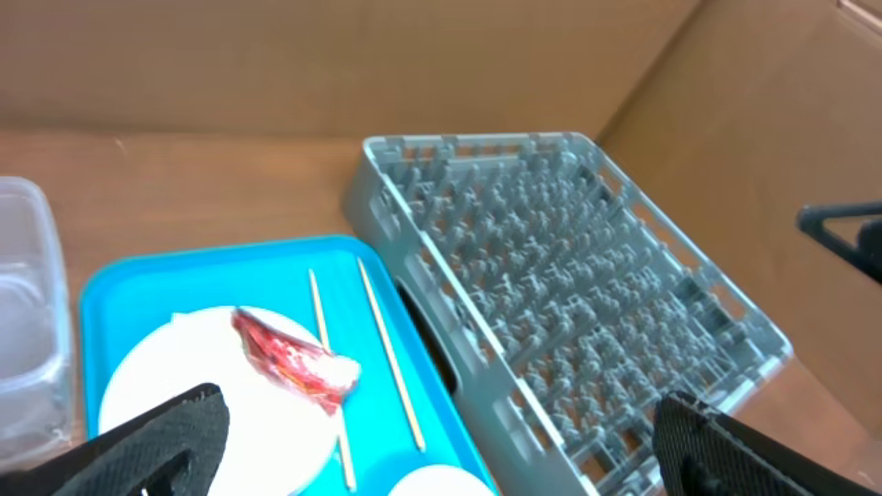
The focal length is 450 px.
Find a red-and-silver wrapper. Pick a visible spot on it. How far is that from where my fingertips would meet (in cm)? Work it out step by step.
Where the fingertips would meet: pixel (437, 408), depth ≈ 9.5 cm
Red-and-silver wrapper: pixel (317, 372), depth ≈ 41.4 cm
Forward = object depth - fingertip depth = 41.4 - 9.5 = 31.9 cm
Right of the fingertips ≈ -11.4 cm
Down from the fingertips ≈ 8.0 cm
Total distance = sqrt(forward^2 + right^2 + down^2) = sqrt(31.9^2 + (-11.4)^2 + 8.0^2) = 34.8 cm
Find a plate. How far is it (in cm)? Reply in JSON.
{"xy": [188, 353], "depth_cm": 38.4}
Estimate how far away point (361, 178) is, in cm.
57.7
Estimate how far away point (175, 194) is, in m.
0.529
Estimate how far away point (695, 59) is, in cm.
88.9
